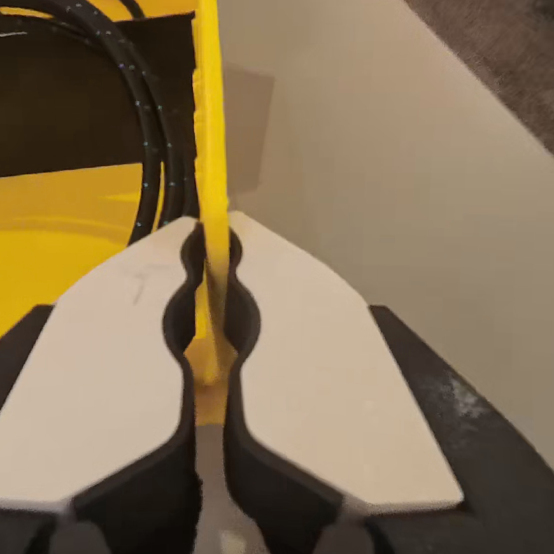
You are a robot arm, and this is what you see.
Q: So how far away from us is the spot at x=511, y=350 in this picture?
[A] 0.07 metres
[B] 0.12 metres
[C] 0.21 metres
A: C
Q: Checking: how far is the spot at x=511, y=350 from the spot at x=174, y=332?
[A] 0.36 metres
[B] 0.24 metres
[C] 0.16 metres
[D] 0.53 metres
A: C
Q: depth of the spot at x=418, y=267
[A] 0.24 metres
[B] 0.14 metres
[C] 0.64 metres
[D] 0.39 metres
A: A
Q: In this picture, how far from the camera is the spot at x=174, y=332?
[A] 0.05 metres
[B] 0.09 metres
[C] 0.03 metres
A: B
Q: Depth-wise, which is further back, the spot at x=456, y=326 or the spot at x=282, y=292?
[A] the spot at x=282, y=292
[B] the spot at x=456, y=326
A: B
